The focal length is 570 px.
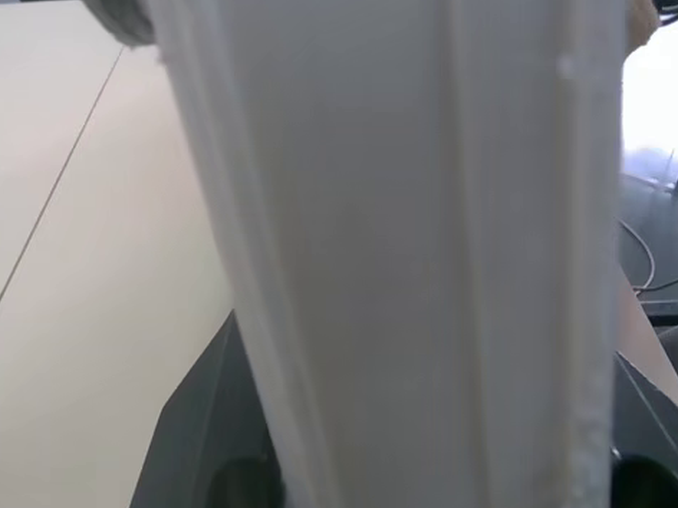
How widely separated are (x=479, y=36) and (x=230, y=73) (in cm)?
2.3

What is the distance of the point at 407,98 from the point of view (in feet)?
0.17

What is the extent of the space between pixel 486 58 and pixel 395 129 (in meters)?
0.01

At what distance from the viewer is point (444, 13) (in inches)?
2.00

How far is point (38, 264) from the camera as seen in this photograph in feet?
1.23

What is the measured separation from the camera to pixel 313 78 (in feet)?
0.17

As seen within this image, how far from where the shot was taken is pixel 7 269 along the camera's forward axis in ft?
1.23

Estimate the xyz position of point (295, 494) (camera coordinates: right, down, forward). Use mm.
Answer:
(-5, 27, 63)

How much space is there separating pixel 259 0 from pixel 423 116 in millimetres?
18

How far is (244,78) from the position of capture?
0.05 metres

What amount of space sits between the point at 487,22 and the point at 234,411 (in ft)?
0.16

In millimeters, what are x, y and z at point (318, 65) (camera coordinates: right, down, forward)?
(-2, -18, 52)

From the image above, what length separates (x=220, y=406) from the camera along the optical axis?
0.219 feet

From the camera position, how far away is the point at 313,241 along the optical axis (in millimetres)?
58

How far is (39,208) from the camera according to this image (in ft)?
1.35

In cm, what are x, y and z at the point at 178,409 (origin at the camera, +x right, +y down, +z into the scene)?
(-1.9, 1.9, 6.8)
